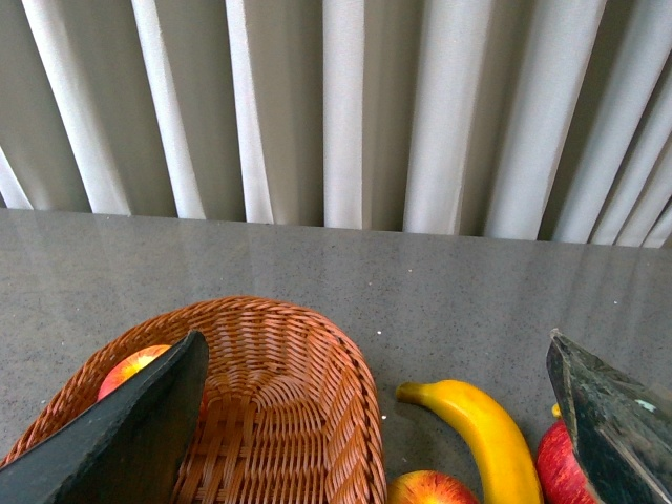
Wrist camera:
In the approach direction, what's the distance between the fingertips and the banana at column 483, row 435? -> 13.8 cm
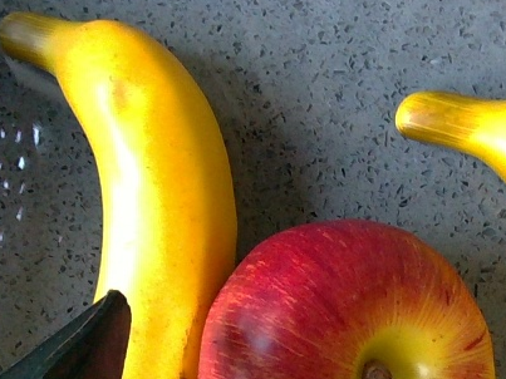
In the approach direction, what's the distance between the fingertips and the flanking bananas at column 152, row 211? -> 4.5 cm
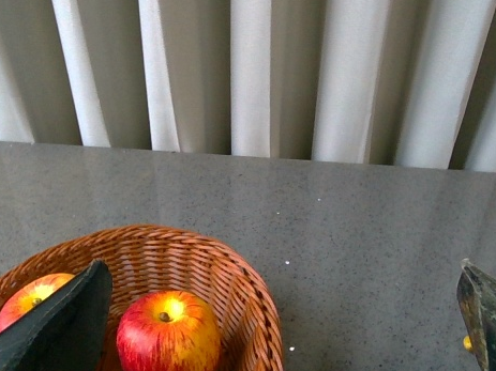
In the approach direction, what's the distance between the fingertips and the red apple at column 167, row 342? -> 11.5 cm
